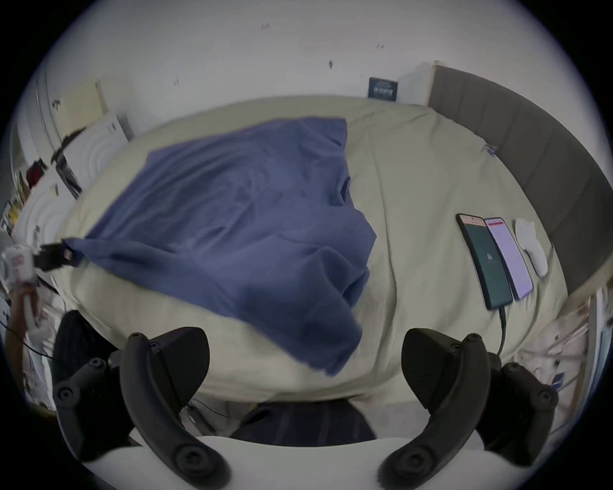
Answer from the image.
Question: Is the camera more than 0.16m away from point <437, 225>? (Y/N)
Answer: Y

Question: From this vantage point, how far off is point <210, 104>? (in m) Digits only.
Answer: 0.82

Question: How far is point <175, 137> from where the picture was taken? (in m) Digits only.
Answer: 0.50

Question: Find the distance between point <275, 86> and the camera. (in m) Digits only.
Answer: 0.77

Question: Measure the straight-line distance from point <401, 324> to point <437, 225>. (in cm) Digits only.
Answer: 16

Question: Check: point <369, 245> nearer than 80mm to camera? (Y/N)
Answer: N

